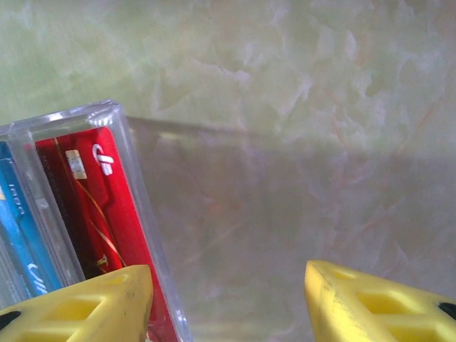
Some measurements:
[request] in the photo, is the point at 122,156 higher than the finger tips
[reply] Yes
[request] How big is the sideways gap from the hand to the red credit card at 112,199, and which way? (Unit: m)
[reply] 0.039 m left
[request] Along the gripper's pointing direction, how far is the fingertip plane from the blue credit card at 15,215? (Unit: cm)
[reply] About 2.0 cm
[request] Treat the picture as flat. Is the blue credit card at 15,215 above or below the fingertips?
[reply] Above
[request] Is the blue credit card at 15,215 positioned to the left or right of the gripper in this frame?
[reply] Left
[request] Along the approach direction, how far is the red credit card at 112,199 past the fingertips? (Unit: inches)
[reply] About 0.6 in
